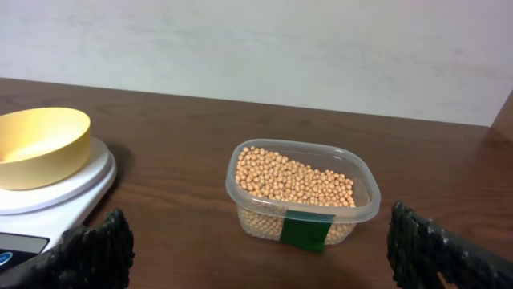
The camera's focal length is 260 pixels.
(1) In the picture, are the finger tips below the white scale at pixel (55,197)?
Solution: Yes.
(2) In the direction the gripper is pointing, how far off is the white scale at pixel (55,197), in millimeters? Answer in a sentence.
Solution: The approach-axis offset between the TCP and the white scale at pixel (55,197) is 151 mm.
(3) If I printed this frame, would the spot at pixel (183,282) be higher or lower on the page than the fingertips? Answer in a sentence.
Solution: The spot at pixel (183,282) is lower in the frame.
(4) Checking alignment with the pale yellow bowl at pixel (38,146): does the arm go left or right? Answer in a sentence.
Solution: To center on the pale yellow bowl at pixel (38,146), the arm must translate left.
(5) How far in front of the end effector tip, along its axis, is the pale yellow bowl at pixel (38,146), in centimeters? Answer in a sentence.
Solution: The along-axis distance from the fingertips to the pale yellow bowl at pixel (38,146) works out to 21.8 cm.
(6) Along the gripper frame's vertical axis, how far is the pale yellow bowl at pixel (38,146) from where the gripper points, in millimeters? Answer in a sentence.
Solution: The up/down move of the end effector in its own frame that lines it up with the pale yellow bowl at pixel (38,146) is 67 mm down.
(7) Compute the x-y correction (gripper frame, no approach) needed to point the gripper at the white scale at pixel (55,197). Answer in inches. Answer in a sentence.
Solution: The sideways and vertical offset from the gripper's axis to the white scale at pixel (55,197) is 8.3 in to the left and 3.7 in down.
